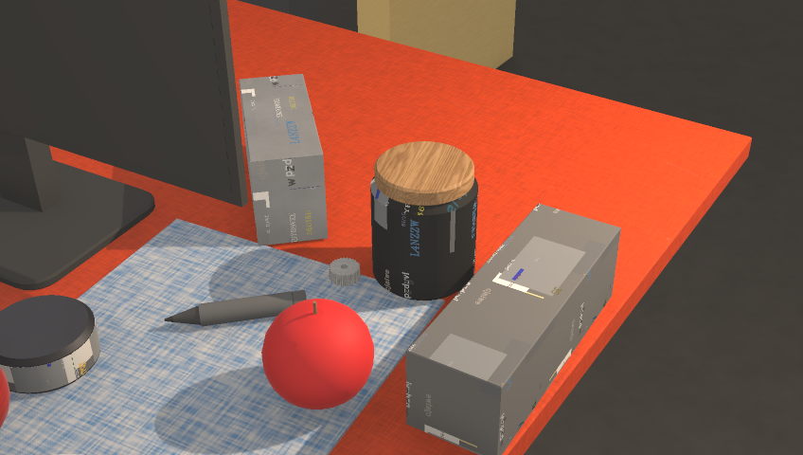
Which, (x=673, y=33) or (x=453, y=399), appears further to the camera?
(x=673, y=33)

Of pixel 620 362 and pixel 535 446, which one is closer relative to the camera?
pixel 535 446

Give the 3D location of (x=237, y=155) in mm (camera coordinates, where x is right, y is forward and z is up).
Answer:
(-126, 787, 55)

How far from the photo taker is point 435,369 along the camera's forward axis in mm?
704

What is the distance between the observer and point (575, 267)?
31.08 inches

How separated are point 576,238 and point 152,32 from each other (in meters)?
0.365

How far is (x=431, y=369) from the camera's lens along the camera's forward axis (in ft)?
2.316

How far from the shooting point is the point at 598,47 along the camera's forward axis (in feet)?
9.410

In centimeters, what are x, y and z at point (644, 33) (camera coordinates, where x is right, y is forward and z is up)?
(69.9, 294.8, 55.7)

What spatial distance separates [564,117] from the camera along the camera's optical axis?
1.145m

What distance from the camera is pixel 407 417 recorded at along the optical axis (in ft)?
2.445

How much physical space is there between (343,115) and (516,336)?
1.635 feet

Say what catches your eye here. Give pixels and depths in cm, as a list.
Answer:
- jar (423, 220): 81.5 cm
- gear (344, 271): 88.3 cm

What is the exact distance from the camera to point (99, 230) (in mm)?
945

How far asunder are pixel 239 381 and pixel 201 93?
0.221 m

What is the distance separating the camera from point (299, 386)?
719 mm

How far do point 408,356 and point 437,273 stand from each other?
5.73 inches

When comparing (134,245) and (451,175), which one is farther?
(134,245)
